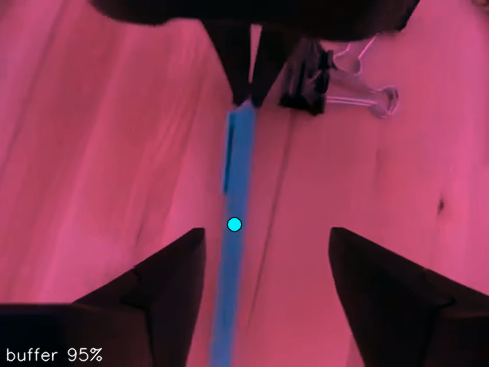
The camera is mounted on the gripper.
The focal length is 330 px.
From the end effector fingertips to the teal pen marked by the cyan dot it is 4 cm.
